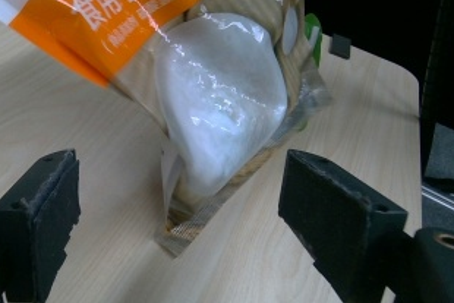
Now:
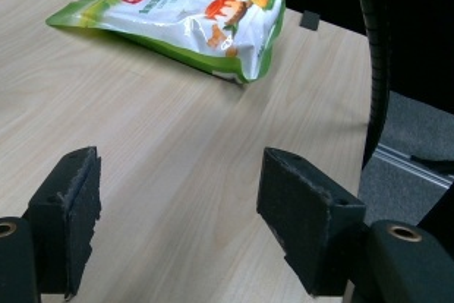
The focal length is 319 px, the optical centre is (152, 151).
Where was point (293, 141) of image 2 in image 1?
hidden
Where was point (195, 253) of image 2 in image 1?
out of view
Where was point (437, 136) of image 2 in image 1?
[439, 152]
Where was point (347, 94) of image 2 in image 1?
[392, 143]
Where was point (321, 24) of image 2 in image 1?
[353, 50]
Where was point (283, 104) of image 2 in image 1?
hidden
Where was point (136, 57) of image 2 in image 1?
hidden
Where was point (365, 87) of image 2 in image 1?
[411, 133]
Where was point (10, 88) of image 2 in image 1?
out of view
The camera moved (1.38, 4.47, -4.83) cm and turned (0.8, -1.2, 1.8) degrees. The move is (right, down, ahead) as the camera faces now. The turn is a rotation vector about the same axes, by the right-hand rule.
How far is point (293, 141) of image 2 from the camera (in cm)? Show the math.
In image 1: hidden, so can't triangulate
Depth by eye ≈ 24.5 cm
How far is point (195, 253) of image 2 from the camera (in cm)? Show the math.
In image 1: out of view, so can't triangulate
Depth by eye ≈ 17.6 cm
